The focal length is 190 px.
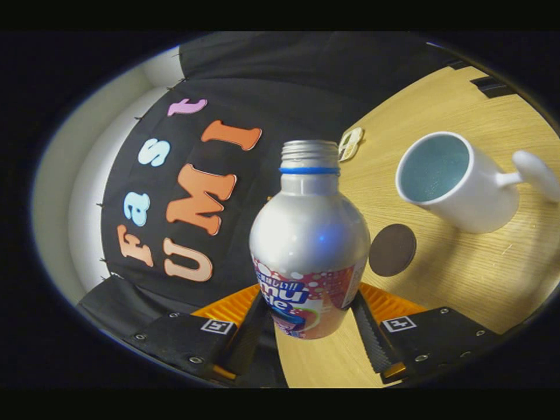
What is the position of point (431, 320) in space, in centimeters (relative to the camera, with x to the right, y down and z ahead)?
(6.9, 5.9, 5.2)

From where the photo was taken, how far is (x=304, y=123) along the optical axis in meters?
0.698

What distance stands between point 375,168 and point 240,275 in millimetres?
722

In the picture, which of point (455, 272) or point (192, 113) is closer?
point (455, 272)

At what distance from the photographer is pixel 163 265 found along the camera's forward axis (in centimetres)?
76.0

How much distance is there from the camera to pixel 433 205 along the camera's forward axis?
8.3 centimetres

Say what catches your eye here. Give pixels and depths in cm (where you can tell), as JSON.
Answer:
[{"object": "silver bottle", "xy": [310, 239], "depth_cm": 8.1}, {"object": "white cup", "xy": [458, 184]}, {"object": "dark round coaster", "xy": [392, 249]}, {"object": "dark strip", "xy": [493, 86]}, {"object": "wooden table", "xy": [478, 280]}]

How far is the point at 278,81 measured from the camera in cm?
64.2

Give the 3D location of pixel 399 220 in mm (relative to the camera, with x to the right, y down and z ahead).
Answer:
(153, 15, 213)

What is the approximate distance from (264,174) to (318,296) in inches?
26.89

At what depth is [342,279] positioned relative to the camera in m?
0.086

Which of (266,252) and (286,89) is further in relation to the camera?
(286,89)

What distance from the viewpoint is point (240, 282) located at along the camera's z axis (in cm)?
79.0

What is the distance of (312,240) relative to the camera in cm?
8.1

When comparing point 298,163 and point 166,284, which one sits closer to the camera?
point 298,163

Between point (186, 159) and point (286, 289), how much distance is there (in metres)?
0.789

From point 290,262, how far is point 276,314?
6.0 cm

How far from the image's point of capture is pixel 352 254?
8.3 centimetres
